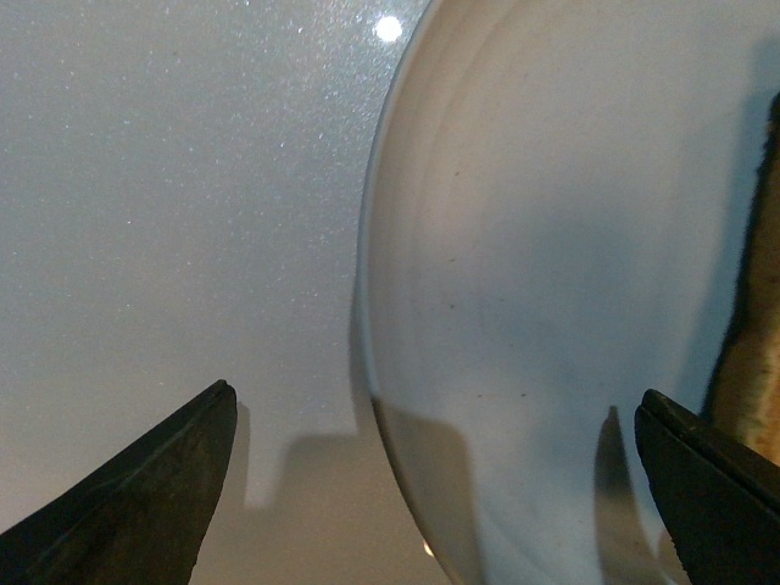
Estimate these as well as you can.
1. Must the end effector translate rightward to align with the bread at pixel 756,367? (yes/no)
Yes
2. If the gripper were to line up with the plate at pixel 536,244, would it shift left or right?
Right
3. Would the hand remain short of the plate at pixel 536,244 following a 5 centimetres forward move along its axis? (yes/no)
No
4. To have my jaws aim straight at the plate at pixel 536,244, which way in my camera view: up or down?
Up
